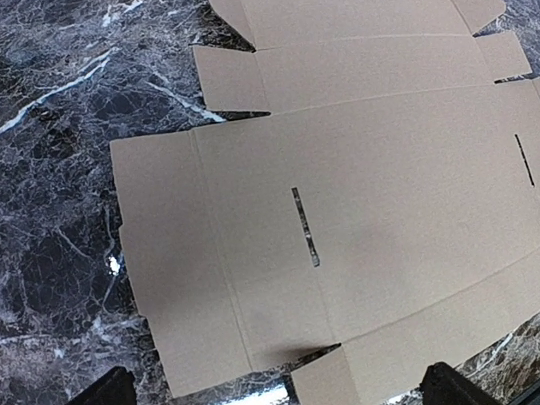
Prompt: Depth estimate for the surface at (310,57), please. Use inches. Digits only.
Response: 10.9

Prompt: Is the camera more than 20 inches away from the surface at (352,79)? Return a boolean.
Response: False

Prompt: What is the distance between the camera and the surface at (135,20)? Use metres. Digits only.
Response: 0.265

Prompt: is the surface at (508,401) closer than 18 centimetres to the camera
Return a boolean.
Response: False

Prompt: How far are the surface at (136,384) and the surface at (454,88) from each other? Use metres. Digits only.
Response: 0.380

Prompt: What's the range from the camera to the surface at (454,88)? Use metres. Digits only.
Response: 0.293

